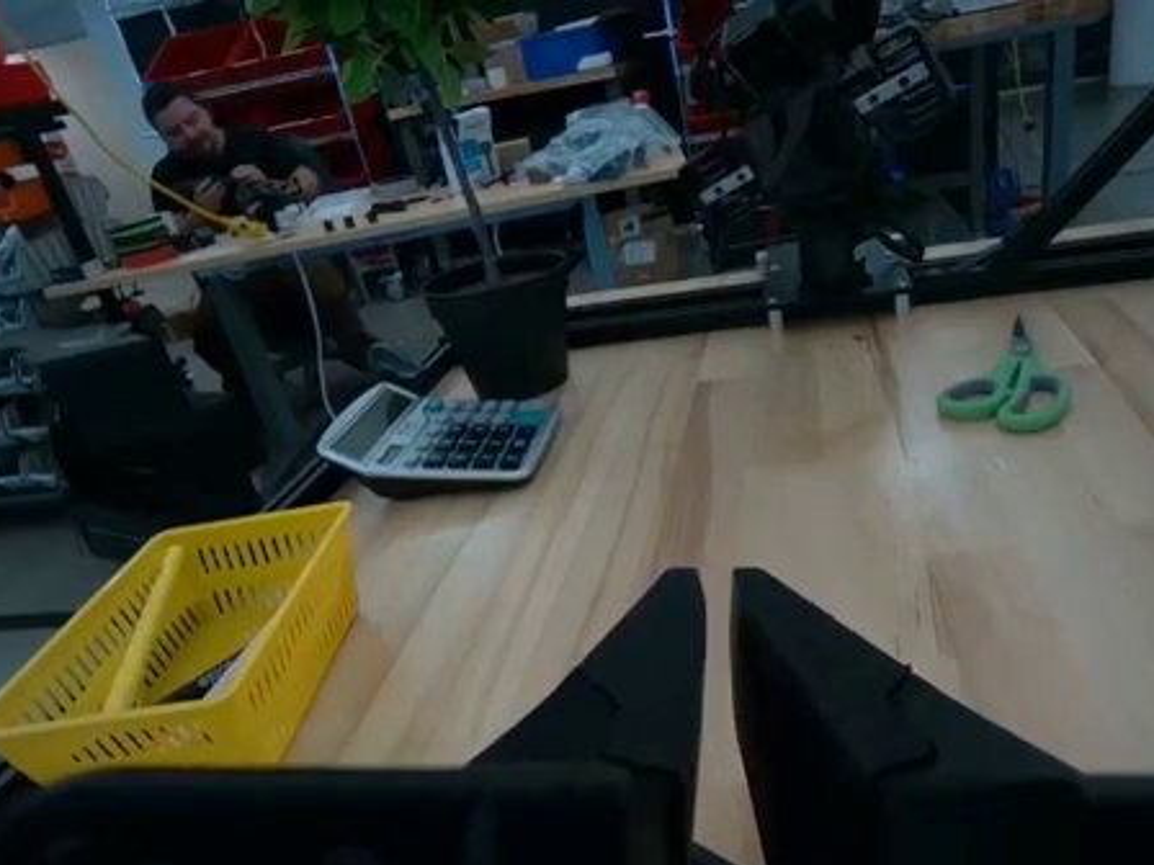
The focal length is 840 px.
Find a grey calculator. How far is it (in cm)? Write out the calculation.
Pixel: (426, 446)
Edges: (326, 434), (544, 457)
Apparent size = sqrt((544 - 326)^2 + (457 - 434)^2) = 219 px
Physical size: about 15.0 cm
Depth = focal length * physical size / apparent size = 840 * 15.0 / 219 = 57.5 cm
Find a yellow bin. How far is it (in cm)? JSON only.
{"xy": [65, 742], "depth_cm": 31.2}
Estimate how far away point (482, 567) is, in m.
0.466
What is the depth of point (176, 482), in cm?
227.7
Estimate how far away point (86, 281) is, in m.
2.348
